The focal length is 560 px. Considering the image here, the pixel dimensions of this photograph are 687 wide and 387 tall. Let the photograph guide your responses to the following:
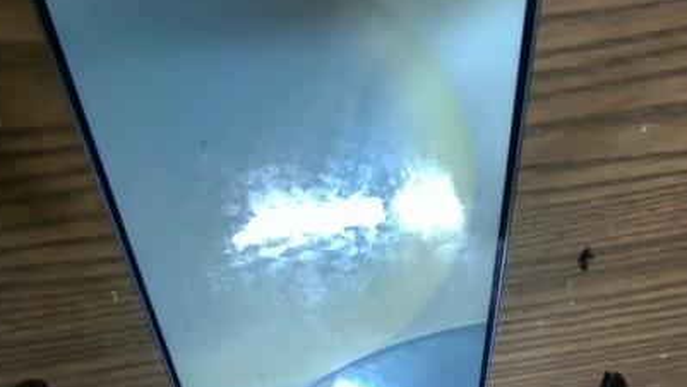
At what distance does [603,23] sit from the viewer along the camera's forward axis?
0.10 meters

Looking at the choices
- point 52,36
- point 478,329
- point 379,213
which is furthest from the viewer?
point 478,329

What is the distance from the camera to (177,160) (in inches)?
3.75

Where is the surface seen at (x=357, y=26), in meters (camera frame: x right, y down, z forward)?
(0.002, -0.025, 0.086)

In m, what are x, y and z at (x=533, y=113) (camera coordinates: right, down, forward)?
(0.036, -0.015, 0.107)

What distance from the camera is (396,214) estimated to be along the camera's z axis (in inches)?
4.19

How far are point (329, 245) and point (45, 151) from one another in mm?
55

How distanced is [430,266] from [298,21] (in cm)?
5.6

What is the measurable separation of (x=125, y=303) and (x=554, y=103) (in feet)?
0.32

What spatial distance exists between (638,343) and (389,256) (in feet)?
0.27

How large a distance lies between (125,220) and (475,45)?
0.07m

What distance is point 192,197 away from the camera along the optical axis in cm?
10.0

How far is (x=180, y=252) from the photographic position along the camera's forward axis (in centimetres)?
10.6

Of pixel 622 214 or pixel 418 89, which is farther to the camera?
pixel 622 214

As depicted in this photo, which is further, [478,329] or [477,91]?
[478,329]

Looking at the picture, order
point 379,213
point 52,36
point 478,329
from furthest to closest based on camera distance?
point 478,329 → point 379,213 → point 52,36

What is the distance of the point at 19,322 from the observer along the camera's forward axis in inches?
4.78

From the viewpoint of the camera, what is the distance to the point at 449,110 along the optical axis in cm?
9.7

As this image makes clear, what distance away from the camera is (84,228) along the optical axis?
0.11 metres

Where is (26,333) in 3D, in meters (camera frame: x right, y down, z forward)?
(-0.072, 0.032, 0.123)

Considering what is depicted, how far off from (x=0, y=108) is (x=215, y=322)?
57mm

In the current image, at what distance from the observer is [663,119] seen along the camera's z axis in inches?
4.39
